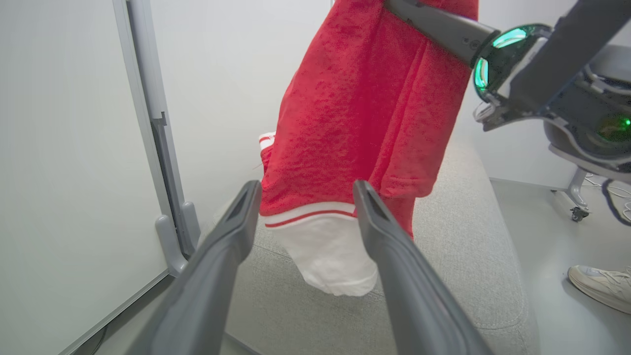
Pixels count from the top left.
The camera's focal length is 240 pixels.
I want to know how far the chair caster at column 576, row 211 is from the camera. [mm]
1073 millimeters
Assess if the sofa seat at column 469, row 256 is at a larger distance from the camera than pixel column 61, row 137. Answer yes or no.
no
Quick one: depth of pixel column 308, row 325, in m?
0.348 meters
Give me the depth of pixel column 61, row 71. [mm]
398 millimeters
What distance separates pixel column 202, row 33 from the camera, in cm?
63.8 centimeters
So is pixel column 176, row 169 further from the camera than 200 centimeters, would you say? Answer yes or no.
no
